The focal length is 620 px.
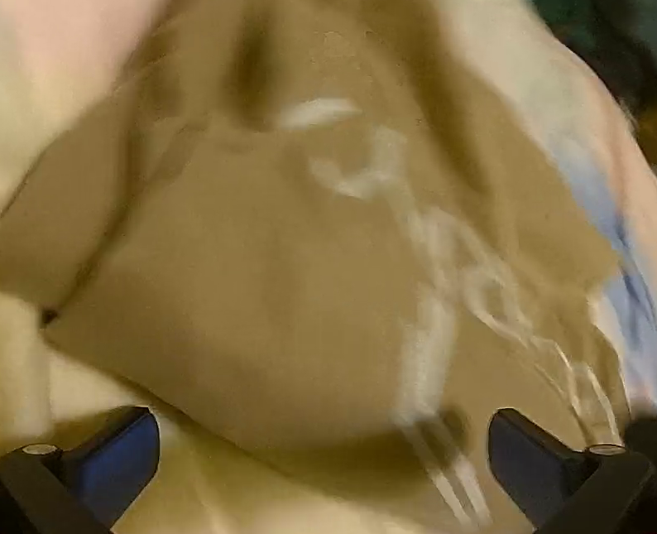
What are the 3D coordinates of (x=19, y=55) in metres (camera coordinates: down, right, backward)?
(-0.057, -0.083, -0.143)

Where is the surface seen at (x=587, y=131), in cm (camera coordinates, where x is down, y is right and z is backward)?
(-13.6, 26.1, -56.9)

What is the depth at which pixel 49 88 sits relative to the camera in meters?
0.149

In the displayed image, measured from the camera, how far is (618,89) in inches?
48.71

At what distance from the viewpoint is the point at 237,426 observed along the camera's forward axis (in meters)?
0.144

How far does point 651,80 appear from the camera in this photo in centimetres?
166.6

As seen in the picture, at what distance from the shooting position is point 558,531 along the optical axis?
0.071 m

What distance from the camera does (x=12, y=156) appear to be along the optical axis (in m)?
0.135

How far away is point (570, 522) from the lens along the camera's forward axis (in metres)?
0.073

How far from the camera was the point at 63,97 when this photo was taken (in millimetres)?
152

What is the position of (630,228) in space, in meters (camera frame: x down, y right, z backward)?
(-0.039, 0.318, -0.590)

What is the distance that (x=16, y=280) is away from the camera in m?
0.124
